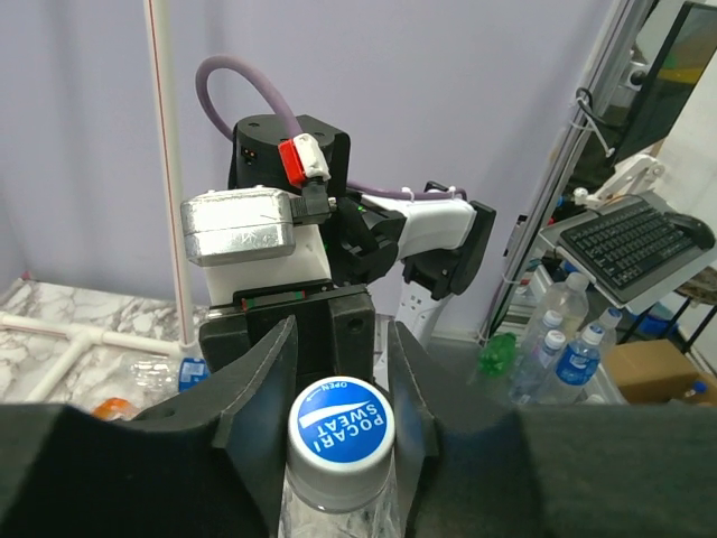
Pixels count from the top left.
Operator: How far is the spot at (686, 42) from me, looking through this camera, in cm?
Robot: 54.8 cm
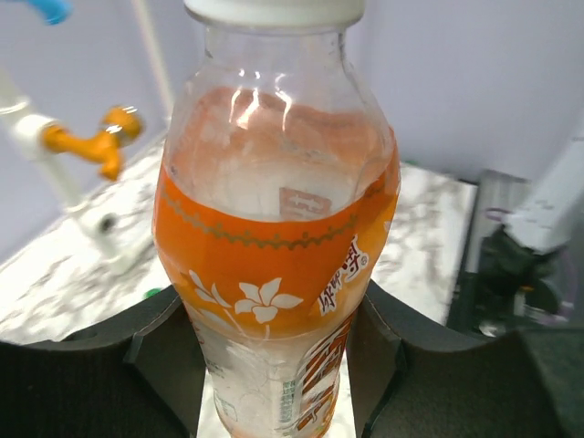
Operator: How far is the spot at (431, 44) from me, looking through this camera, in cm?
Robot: 67.4 cm
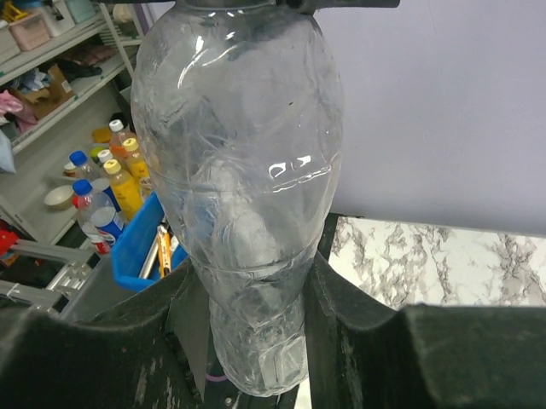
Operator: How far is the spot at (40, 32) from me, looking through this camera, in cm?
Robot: 183.4 cm
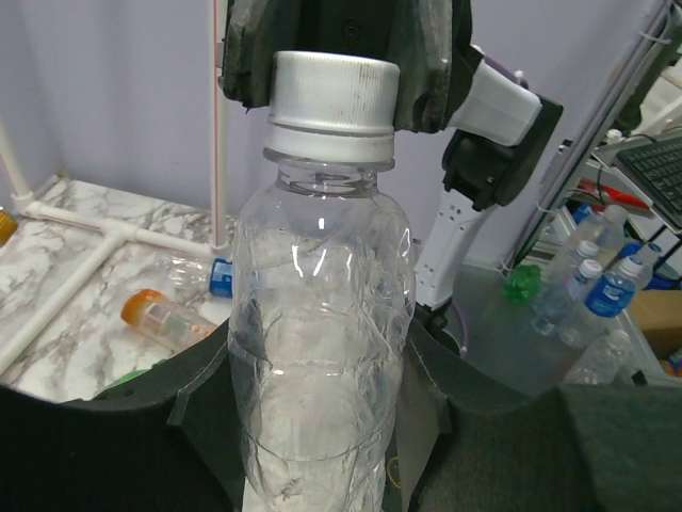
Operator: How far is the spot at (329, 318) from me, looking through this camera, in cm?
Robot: 9.3 cm
